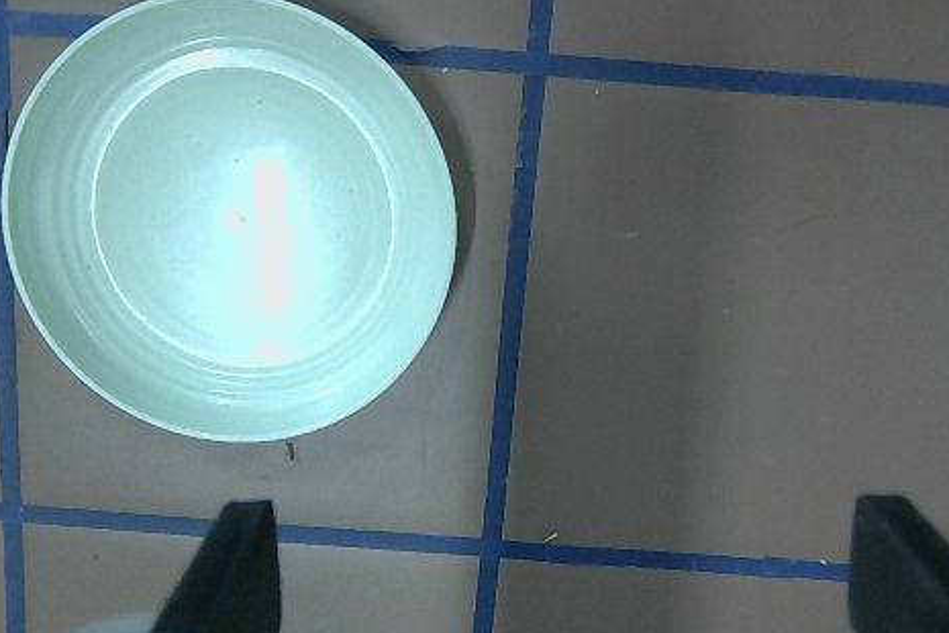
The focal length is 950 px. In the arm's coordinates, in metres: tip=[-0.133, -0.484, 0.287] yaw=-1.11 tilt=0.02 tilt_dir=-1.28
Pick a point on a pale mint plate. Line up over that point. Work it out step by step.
Pale mint plate: at (229, 197)
Where the gripper would land: (523, 240)
Gap right in the image ≈ -0.133 m
Gap up in the image ≈ 0.024 m
Image right, in the arm's axes = (cos(yaw), sin(yaw)) = (cos(-1.11), sin(-1.11)) = (0.445, -0.896)
Image up, in the arm's axes = (-sin(yaw), cos(yaw)) = (0.896, 0.445)
Move = gap right × image right + gap up × image up = -0.133 × (0.445, -0.896) + 0.024 × (0.896, 0.445) = (-0.038, 0.130) m
Target = tip + move = (-0.133, -0.484) + (-0.038, 0.130) = (-0.171, -0.354) m
Distance to move = √((-0.038)² + 0.130²) = 0.135 m
Lined up already (within 0.02 m)? 0.135 ≥ 0.02, so no
